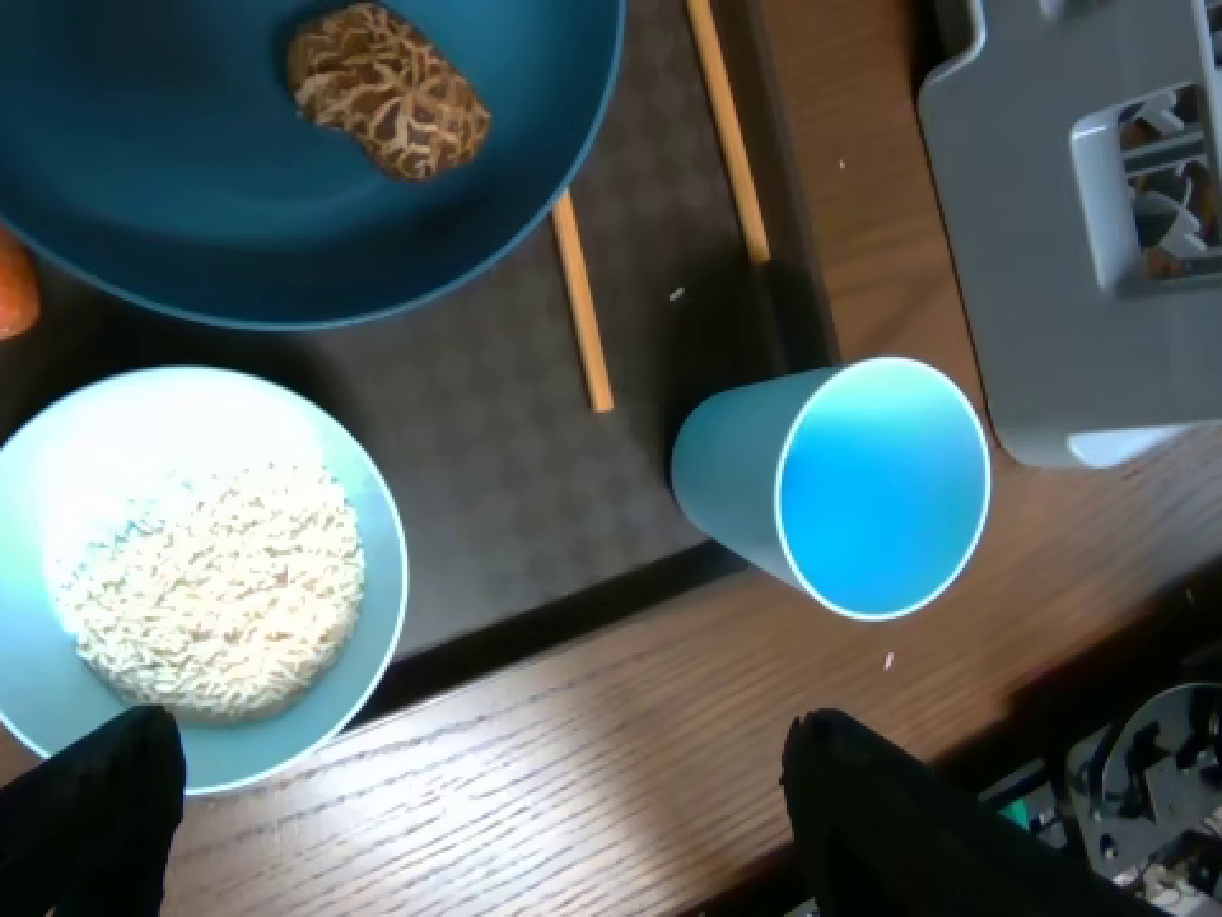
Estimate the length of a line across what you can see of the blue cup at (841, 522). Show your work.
Real size ~ 7.6 cm
Opposite edges: (811, 370), (861, 620)
Size in pixels = sqrt((861 - 811)**2 + (620 - 370)**2) = 255 px
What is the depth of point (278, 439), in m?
0.240
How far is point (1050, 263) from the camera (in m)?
0.304
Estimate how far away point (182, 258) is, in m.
0.250
